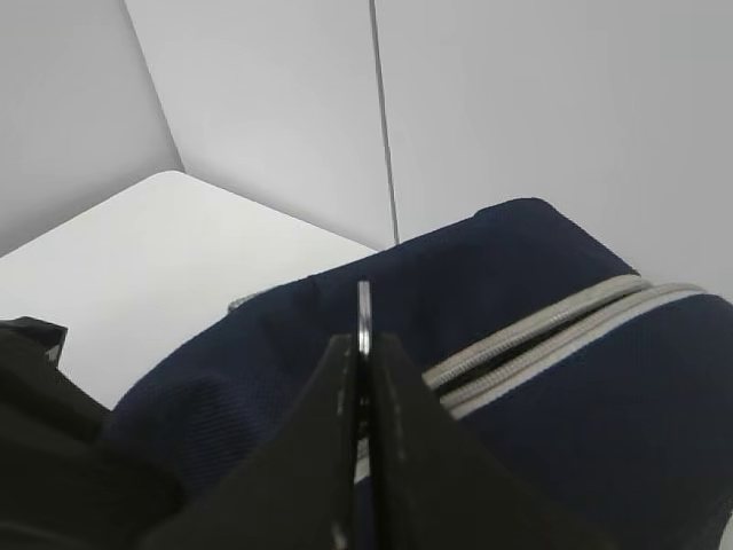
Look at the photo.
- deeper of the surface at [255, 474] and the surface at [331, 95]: the surface at [331, 95]
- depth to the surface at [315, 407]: 87 mm
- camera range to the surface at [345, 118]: 528 mm
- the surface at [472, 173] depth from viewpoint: 456 mm
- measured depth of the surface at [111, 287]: 610 mm
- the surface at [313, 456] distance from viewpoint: 74 mm
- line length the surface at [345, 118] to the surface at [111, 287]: 314 mm
